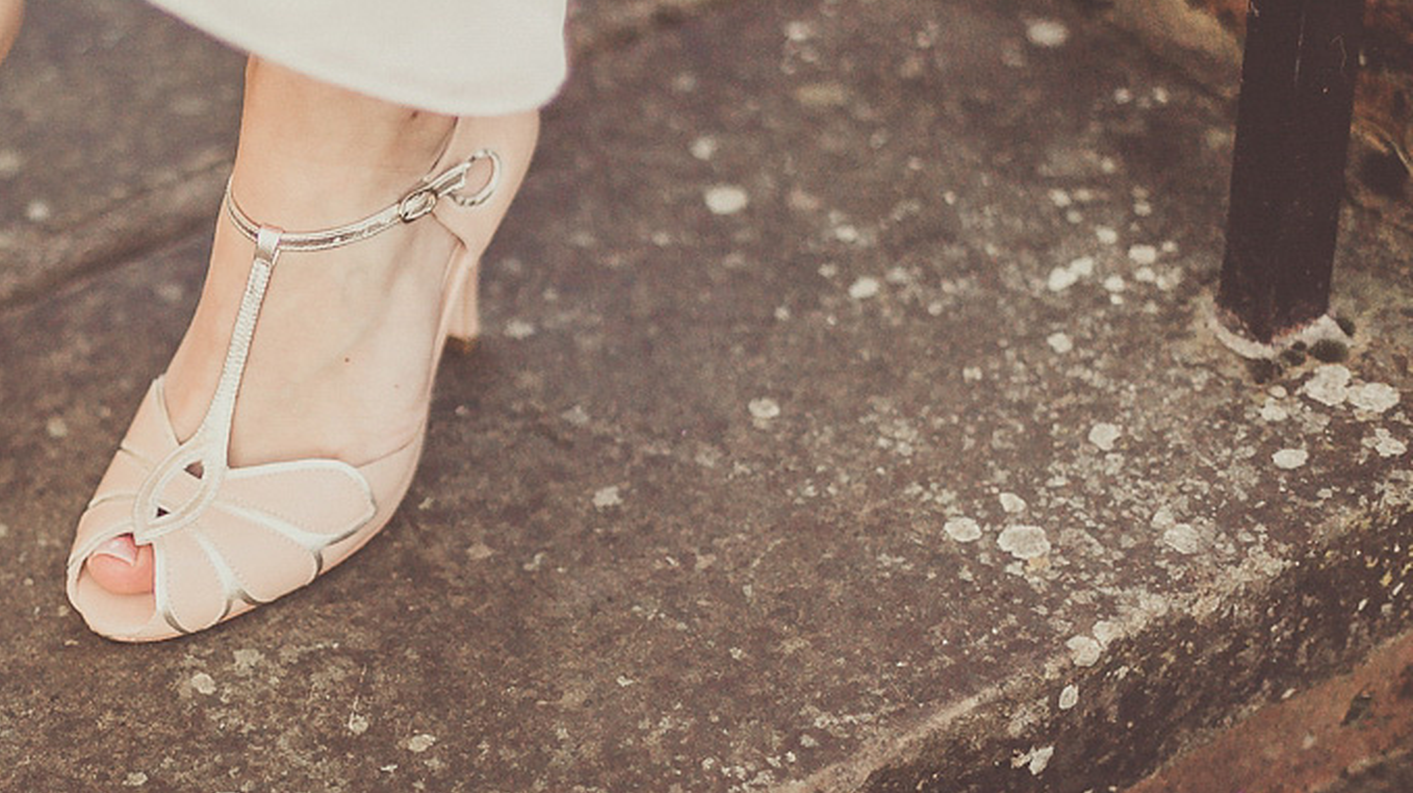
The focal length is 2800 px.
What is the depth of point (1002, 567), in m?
0.812
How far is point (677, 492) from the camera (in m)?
0.845
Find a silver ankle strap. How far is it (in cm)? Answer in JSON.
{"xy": [386, 217], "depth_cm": 82.4}
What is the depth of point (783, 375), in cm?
87.6
